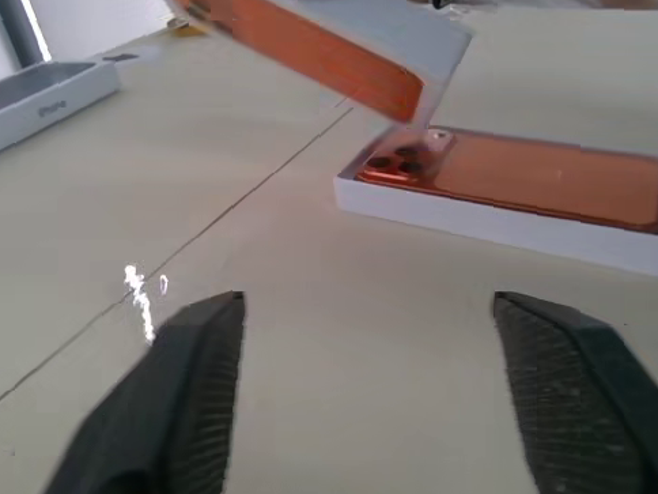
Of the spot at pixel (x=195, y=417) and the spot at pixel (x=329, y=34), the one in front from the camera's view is the spot at pixel (x=195, y=417).
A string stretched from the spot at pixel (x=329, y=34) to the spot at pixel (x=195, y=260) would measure 14.2 cm.
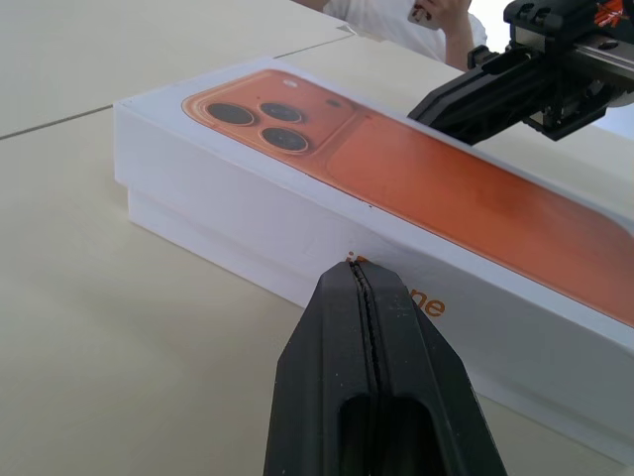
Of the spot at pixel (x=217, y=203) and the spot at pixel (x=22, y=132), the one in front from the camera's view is the spot at pixel (x=217, y=203).
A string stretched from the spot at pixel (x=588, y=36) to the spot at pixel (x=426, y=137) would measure 7.5 cm.
